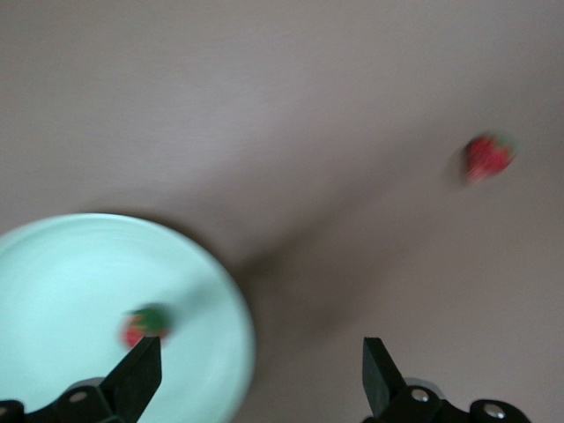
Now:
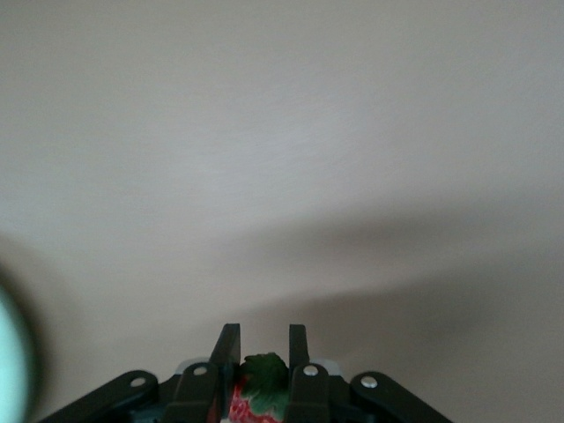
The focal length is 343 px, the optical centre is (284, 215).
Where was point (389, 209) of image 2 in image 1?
[503, 44]
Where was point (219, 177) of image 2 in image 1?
[355, 57]
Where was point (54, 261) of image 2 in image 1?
[208, 194]
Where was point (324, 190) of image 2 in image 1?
[448, 43]
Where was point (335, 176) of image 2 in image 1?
[454, 28]
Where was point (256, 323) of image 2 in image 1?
[419, 183]
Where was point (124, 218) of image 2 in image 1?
[272, 125]
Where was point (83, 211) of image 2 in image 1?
[225, 132]
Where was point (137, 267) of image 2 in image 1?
[297, 170]
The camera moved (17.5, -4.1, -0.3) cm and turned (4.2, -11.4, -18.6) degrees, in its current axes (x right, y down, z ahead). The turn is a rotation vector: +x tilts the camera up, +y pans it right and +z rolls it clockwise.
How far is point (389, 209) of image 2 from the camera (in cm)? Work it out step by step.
Match in image 1: (503, 44)
Lens distortion: small
Without the rotation = (503, 44) rotated by (-4.2, 11.4, 18.6) degrees = (655, 148)
Parallax in x = 655 − 389 = 266 px
Pixels from centre = 655 − 284 = 371 px
Depth = (focal length × move right − pixels from centre × move ahead) ÷ parallax = (343 × 17.5 − 371 × (-0.3)) ÷ 266 = (6002.5 − (-111.3)) ÷ 266 = 6113.8 ÷ 266 = 23.0 cm
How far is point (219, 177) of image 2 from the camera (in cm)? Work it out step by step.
Match in image 1: (355, 57)
Lens distortion: small
Without the rotation = (355, 57) rotated by (-4.2, 11.4, 18.6) degrees = (472, 119)
Parallax in x = 472 − 219 = 253 px
Pixels from centre = 472 − 284 = 188 px
Depth = (focal length × move right − pixels from centre × move ahead) ÷ parallax = (343 × 17.5 − 188 × (-0.3)) ÷ 253 = (6002.5 − (-56.4)) ÷ 253 = 6058.9 ÷ 253 = 23.9 cm
